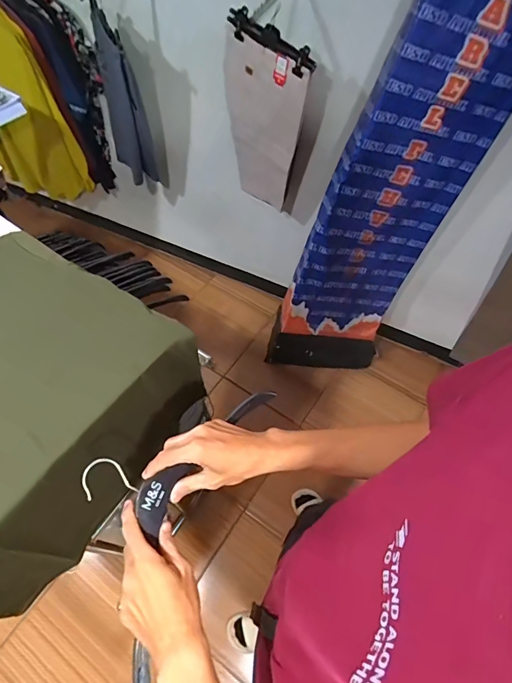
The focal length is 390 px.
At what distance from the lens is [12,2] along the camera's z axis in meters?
1.30

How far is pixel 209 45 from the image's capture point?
49.92 inches

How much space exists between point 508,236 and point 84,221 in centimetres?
205.3

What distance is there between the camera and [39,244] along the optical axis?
0.69m

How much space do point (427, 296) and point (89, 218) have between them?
1.79 m

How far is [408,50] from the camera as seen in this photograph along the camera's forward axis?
0.87m

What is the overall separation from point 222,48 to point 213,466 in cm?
130.8

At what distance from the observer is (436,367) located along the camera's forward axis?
1651 millimetres

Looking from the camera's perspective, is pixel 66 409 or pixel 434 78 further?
pixel 434 78

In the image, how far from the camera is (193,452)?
0.47 m

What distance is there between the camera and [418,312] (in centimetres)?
160.4

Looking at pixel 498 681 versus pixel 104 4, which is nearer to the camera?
pixel 498 681

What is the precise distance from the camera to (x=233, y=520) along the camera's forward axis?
4.512 feet

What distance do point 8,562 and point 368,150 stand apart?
3.827ft

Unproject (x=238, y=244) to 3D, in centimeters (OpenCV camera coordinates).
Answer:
(-8.2, -45.1, 181.8)

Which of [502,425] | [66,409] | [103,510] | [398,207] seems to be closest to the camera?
[502,425]

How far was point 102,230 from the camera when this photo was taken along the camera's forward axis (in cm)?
214.9

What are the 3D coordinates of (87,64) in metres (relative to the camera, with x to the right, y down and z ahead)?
(-0.649, -1.063, 1.496)

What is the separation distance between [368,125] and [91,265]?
82.9 centimetres

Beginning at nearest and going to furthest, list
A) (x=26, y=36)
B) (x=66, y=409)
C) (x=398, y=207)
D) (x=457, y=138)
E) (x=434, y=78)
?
(x=66, y=409) < (x=434, y=78) < (x=457, y=138) < (x=398, y=207) < (x=26, y=36)

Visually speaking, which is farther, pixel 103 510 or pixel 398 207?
pixel 398 207

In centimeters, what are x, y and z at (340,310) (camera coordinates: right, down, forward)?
(33.1, -12.1, 153.5)

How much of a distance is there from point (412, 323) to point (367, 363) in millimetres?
255
